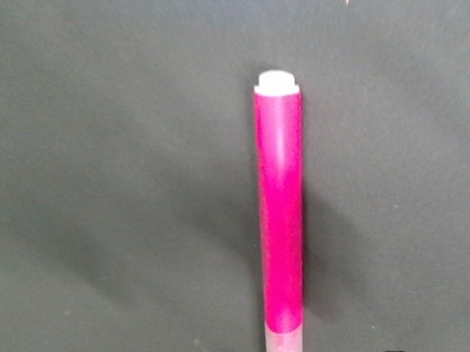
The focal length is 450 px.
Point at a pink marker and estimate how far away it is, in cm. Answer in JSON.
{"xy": [281, 237], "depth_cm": 16.8}
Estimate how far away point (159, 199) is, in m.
0.180
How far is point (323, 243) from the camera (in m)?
0.178
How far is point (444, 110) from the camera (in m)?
0.156
